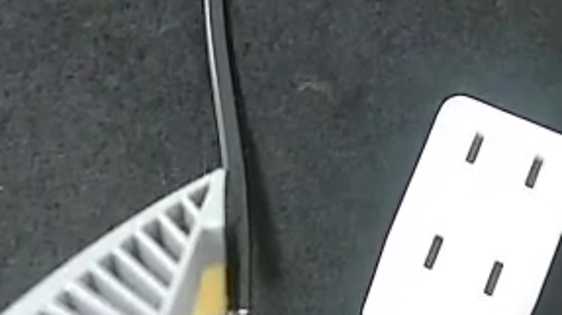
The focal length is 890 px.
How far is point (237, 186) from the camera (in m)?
0.19
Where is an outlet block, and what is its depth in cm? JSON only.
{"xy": [478, 245], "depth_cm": 16.3}
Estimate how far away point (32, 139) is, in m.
0.20
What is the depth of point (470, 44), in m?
0.20
